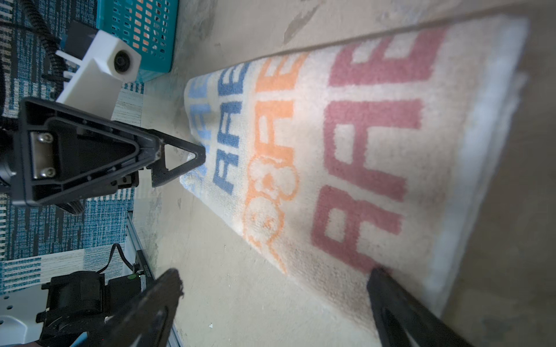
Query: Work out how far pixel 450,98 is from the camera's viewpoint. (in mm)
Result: ~74 millimeters
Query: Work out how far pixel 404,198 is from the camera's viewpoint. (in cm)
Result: ~8.9 centimeters
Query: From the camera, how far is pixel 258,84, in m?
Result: ~0.149 meters
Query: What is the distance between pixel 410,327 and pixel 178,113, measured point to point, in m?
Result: ~0.369 meters
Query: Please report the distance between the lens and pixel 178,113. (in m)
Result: ~0.334 meters
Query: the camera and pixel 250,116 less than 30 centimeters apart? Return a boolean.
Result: true
